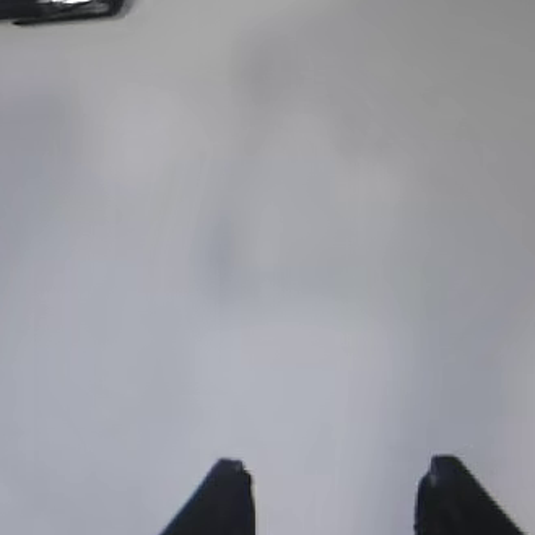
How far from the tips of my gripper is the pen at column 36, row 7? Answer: 304 millimetres.
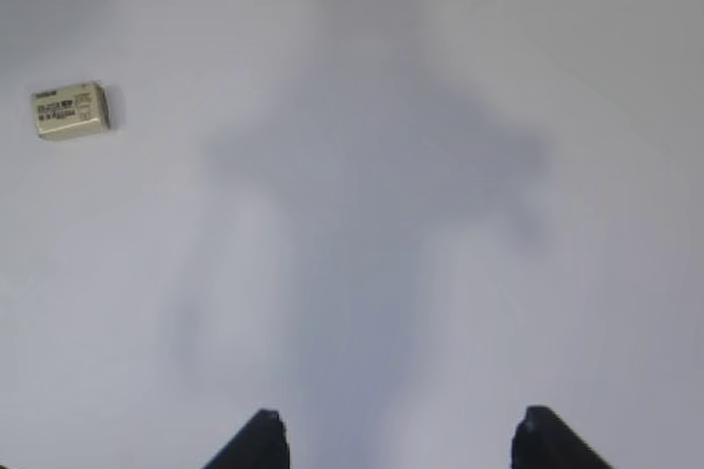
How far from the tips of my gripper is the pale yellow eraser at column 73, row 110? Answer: 285 millimetres.
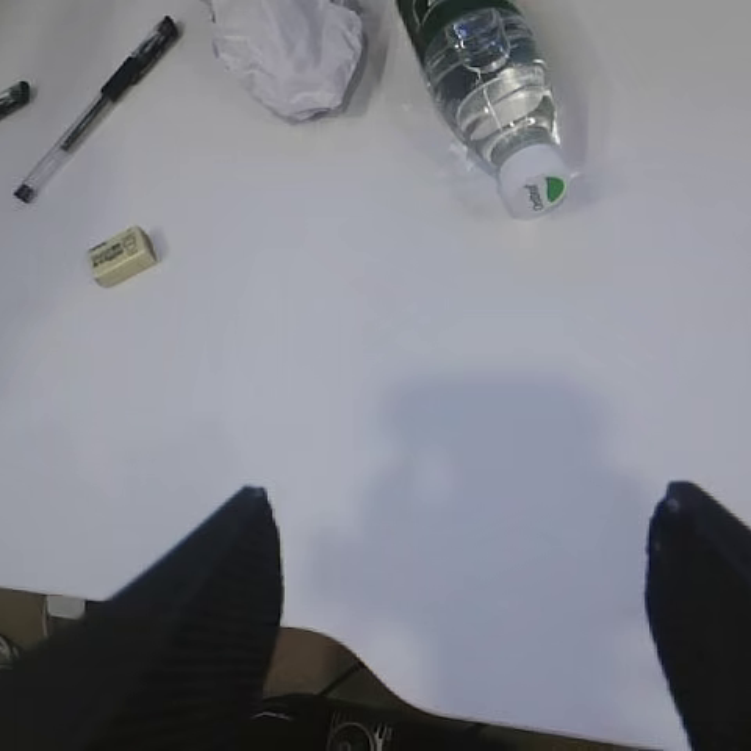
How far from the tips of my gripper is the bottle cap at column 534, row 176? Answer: 259 millimetres.
